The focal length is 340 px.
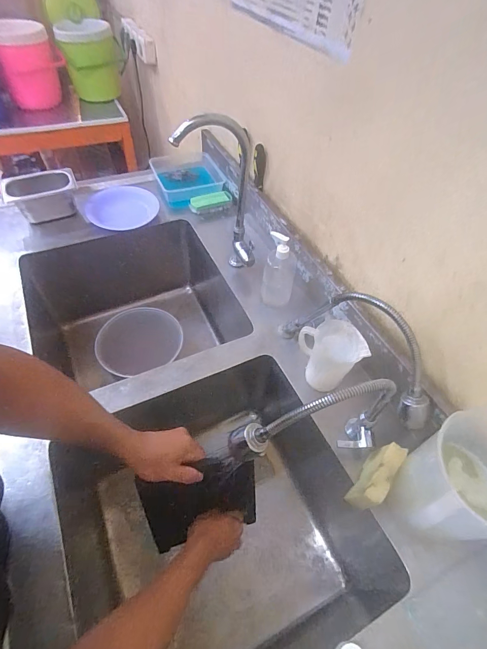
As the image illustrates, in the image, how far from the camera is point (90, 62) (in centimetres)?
133.4

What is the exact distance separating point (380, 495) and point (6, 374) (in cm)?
54.0

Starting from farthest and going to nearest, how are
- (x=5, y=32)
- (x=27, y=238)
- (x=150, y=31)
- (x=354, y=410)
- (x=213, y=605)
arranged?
1. (x=150, y=31)
2. (x=5, y=32)
3. (x=27, y=238)
4. (x=213, y=605)
5. (x=354, y=410)

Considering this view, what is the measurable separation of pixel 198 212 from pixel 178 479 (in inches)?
30.86

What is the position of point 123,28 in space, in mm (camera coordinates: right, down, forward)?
(-552, -1364, 1547)

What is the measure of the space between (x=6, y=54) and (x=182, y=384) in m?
1.477

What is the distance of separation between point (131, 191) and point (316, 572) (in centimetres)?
112.6

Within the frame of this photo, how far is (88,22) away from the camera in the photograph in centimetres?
130.2

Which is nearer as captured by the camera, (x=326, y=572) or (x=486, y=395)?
(x=486, y=395)

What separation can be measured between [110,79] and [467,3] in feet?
4.657

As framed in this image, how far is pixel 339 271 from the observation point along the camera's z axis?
730 millimetres

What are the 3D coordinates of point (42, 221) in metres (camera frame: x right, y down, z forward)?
(-0.562, -0.288, 0.939)

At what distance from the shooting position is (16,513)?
510mm

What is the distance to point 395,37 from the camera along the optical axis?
50.3 centimetres

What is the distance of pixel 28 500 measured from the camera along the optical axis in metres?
0.525

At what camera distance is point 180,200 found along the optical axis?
1036mm

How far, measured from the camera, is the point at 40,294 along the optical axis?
998 mm

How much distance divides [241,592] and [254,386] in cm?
45.2

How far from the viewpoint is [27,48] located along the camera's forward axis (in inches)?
48.57

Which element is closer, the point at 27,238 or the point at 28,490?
the point at 28,490

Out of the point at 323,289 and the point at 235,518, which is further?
the point at 323,289

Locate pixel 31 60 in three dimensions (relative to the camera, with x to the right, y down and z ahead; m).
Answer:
(-0.808, -1.004, 1.279)

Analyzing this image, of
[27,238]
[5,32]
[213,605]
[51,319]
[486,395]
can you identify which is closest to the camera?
[486,395]
